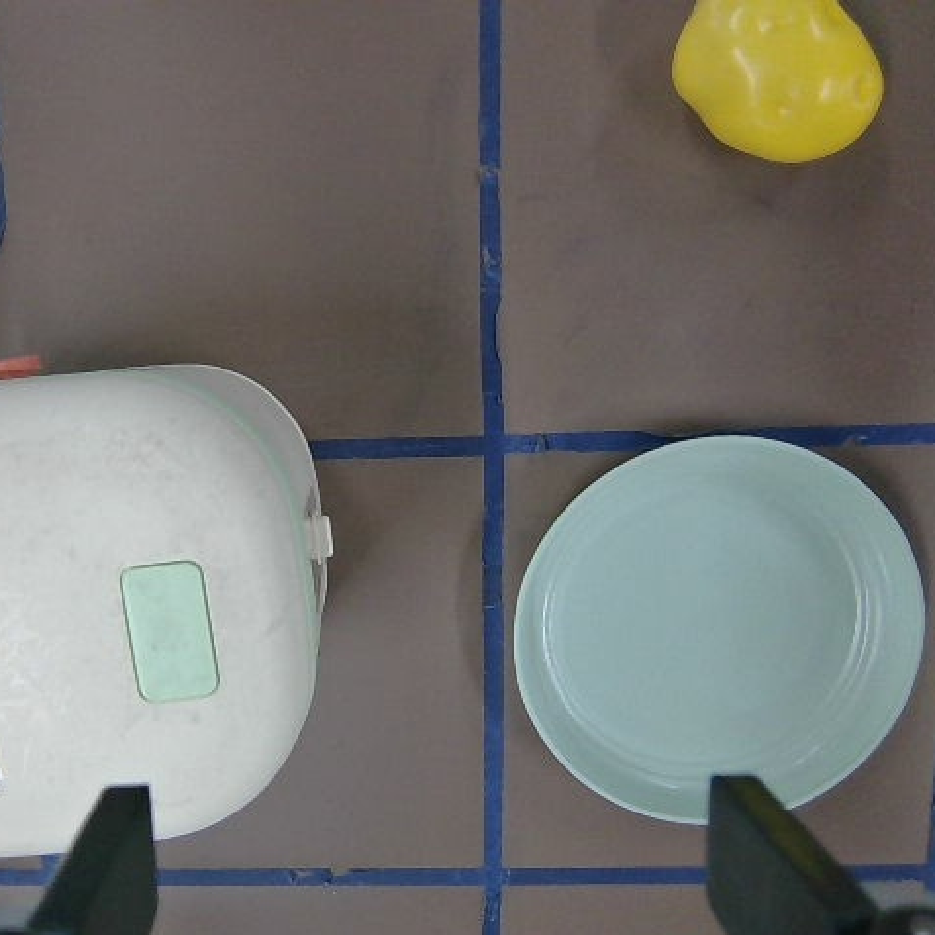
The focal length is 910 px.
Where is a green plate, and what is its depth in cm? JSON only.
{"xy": [720, 612], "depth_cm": 46.4}
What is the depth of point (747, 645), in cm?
46.7
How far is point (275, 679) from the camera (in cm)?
29.8
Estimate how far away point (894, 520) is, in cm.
44.4
